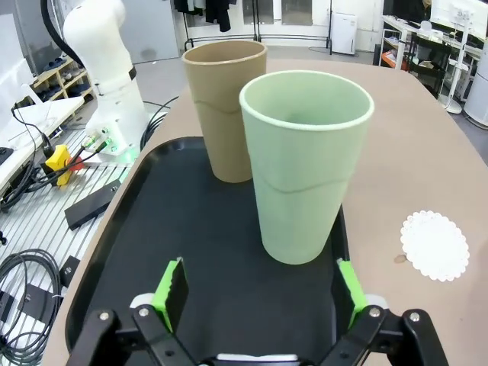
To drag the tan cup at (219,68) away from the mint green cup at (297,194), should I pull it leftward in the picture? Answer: yes
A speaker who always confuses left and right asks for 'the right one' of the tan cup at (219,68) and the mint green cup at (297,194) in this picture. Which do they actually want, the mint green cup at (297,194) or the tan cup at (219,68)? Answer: the tan cup
